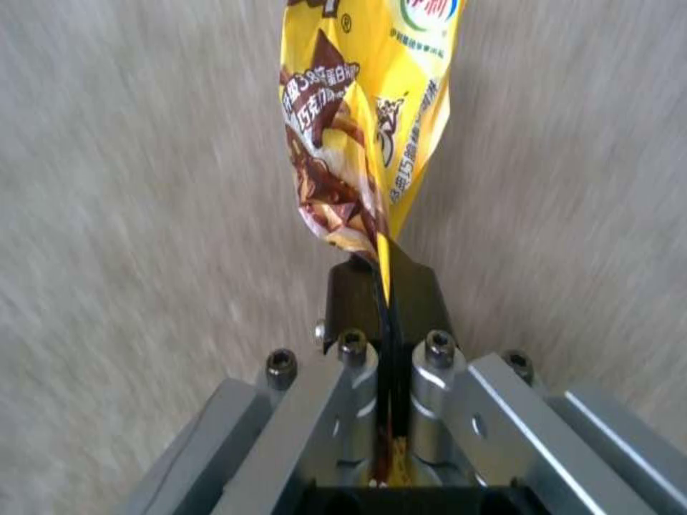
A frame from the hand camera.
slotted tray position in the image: No slotted tray in this image
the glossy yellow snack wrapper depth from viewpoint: 12.2 cm
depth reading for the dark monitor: No dark monitor in this image
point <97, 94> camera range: 17.5 cm
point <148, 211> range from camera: 15.6 cm
